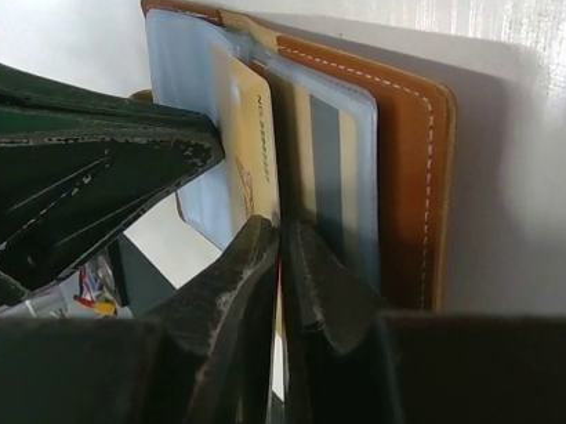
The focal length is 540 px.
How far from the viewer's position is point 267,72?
5.53 inches

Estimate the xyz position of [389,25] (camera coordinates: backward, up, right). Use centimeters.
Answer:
(-11.7, 4.2, 2.4)

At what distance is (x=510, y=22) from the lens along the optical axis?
94mm

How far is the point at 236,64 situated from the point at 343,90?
1.72 inches

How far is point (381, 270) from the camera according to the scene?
12.6 centimetres

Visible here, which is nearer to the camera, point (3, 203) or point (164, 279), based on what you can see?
point (3, 203)

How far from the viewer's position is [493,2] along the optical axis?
9.6 cm

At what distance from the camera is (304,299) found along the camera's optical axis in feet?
0.296

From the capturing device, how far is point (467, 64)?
0.345ft

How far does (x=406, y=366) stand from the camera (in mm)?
34

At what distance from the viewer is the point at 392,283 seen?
126 mm

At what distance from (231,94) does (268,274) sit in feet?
0.232

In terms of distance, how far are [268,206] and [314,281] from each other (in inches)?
2.22

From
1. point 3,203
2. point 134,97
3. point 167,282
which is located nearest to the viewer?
point 3,203

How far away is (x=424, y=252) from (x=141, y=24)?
0.550 ft

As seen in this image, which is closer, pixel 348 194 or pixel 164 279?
pixel 348 194

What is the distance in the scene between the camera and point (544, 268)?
0.110m

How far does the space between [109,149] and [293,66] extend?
0.236 feet

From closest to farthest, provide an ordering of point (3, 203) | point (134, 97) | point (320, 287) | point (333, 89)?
point (320, 287) < point (333, 89) < point (3, 203) < point (134, 97)

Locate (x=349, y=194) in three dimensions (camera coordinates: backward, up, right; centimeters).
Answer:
(-12.3, 0.4, 1.5)

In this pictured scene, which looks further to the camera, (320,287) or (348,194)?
(348,194)

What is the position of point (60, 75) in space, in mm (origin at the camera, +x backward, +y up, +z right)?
(-367, 94, -154)

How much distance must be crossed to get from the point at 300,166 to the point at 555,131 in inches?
2.45
